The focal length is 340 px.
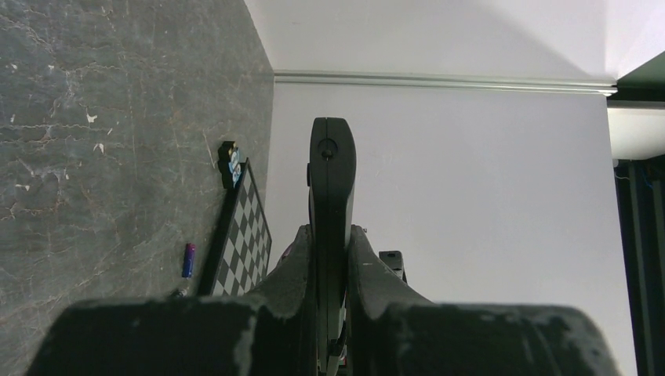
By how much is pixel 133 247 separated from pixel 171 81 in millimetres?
190

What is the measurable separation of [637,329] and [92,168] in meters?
2.779

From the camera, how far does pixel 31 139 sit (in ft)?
0.718

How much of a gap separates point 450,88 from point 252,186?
0.626 metres

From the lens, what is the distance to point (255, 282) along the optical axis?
70.5 centimetres

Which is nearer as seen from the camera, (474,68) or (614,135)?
(474,68)

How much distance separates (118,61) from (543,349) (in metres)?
0.363

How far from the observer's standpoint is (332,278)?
0.106m

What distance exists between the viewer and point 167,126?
38.1 cm

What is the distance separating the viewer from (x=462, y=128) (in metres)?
0.928

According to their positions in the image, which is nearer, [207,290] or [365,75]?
[207,290]

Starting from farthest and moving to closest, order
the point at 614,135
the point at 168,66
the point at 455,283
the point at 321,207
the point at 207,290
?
the point at 614,135
the point at 455,283
the point at 207,290
the point at 168,66
the point at 321,207

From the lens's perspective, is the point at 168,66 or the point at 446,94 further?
the point at 446,94

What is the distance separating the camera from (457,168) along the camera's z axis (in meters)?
0.909

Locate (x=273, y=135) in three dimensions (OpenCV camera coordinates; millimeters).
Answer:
(-176, -144, 921)

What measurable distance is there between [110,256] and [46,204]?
0.083m

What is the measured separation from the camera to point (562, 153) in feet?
3.001

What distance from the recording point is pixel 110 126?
0.289 metres

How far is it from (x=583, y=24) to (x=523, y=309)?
36.03 inches

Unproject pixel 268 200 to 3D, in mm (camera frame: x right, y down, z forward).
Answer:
(-182, 29, 891)

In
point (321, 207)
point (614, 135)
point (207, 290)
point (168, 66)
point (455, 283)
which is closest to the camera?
point (321, 207)

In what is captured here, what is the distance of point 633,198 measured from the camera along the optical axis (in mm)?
2120

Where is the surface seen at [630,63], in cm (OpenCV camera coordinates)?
(73.1, -31.5, 83.8)
